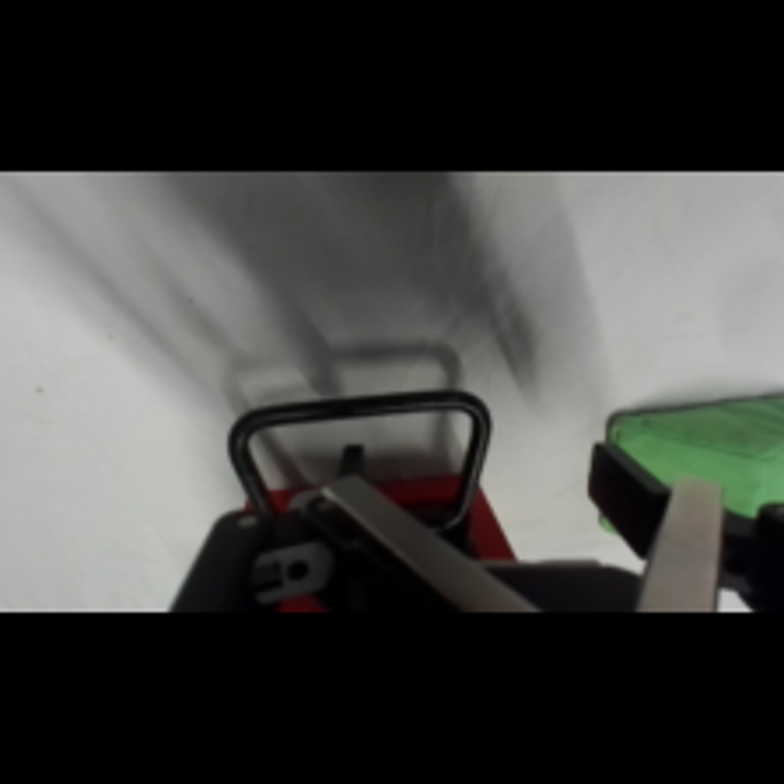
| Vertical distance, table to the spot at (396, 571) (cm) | 11.3 |
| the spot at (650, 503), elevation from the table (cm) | 9.1 |
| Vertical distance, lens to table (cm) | 16.9 |
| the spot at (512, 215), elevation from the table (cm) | 0.0 |
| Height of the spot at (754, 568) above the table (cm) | 11.2 |
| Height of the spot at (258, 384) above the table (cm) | 0.0 |
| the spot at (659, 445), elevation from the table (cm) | 2.0 |
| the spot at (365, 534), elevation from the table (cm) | 10.3 |
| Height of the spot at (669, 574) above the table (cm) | 12.4 |
